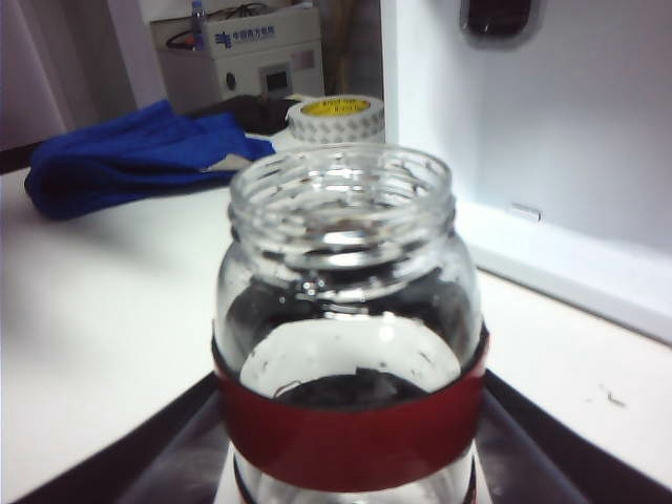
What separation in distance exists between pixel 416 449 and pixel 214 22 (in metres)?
1.583

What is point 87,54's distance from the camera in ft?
10.038

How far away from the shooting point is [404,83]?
0.845ft

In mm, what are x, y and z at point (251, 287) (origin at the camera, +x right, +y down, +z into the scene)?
(-17, 7, 90)

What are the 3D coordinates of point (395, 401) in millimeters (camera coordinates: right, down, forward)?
(9, 25, 80)

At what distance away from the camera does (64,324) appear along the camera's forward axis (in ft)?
0.868

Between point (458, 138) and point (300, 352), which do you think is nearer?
point (300, 352)

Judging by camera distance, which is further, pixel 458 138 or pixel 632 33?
pixel 458 138

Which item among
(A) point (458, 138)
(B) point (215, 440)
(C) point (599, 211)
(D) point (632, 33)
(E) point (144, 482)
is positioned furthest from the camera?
(A) point (458, 138)

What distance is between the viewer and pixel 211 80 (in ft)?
5.018

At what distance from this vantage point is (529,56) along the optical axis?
0.767ft

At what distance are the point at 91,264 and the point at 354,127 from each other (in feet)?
0.945

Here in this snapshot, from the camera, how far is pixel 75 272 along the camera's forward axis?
31.5cm

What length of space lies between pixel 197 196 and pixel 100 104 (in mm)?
3295

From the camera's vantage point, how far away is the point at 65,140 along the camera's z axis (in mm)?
504

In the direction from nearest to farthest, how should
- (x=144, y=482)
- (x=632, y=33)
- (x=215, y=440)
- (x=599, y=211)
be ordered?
(x=144, y=482)
(x=215, y=440)
(x=632, y=33)
(x=599, y=211)

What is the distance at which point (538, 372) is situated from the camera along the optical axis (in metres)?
0.208

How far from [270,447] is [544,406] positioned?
145 mm

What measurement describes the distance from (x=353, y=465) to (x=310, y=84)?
177.7cm

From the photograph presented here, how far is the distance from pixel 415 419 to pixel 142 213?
1.171 ft

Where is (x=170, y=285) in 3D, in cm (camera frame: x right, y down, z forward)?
(-10.4, 2.1, 29.0)

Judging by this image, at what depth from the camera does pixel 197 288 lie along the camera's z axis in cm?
28.5

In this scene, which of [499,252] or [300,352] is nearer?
[300,352]
